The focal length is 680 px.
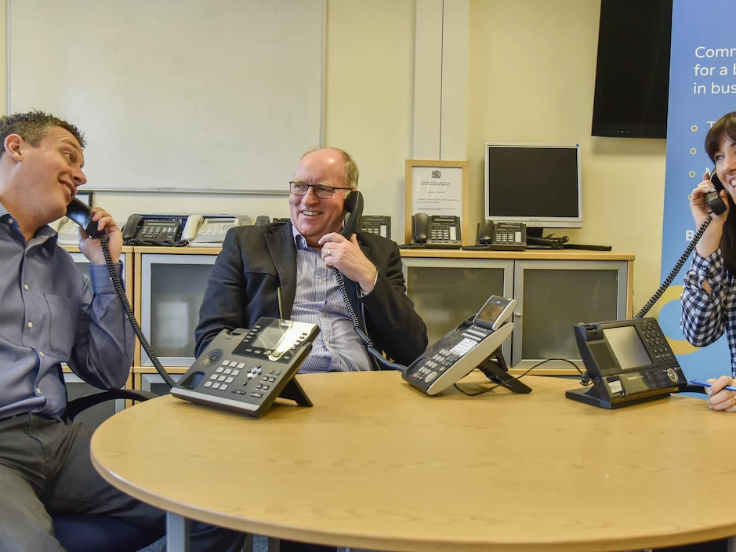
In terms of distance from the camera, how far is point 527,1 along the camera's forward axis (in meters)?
3.69

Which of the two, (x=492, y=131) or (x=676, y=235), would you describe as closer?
(x=676, y=235)

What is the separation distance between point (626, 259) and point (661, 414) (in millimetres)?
1920

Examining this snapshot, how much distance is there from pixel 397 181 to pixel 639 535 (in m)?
3.04

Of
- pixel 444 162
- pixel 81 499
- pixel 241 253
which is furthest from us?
pixel 444 162

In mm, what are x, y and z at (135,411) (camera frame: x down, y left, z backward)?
(265, 454, -1321)

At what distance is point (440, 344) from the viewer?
1610mm

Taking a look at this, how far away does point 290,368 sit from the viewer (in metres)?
1.29

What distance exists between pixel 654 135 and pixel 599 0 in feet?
2.62

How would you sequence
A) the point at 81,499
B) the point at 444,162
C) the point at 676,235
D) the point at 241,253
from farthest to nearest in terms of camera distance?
the point at 444,162
the point at 676,235
the point at 241,253
the point at 81,499

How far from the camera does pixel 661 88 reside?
3589 millimetres

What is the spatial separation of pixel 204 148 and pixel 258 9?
2.58 feet

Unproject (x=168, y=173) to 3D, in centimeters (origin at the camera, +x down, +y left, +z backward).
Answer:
(-54, 106, -359)

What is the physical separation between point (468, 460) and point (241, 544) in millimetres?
631

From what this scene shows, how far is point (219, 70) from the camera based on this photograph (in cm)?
358

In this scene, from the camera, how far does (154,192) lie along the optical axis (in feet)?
11.8

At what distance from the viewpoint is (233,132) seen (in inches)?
142

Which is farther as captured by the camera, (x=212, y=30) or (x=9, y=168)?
(x=212, y=30)

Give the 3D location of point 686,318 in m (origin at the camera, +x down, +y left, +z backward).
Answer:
(0.12, -0.93, -1.97)

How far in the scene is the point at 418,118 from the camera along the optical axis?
362 cm

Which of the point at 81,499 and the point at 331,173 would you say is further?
the point at 331,173

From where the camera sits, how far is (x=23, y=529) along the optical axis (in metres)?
1.16

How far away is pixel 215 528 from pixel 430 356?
60 centimetres
